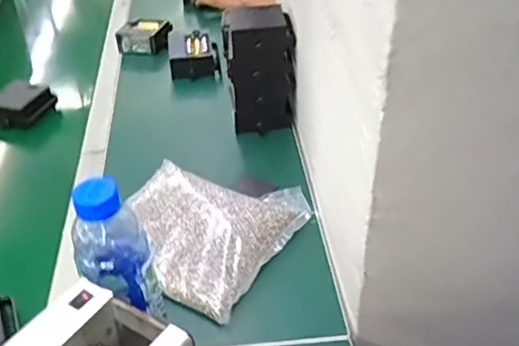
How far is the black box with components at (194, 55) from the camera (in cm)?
107.3
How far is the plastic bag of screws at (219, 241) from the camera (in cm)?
74.0
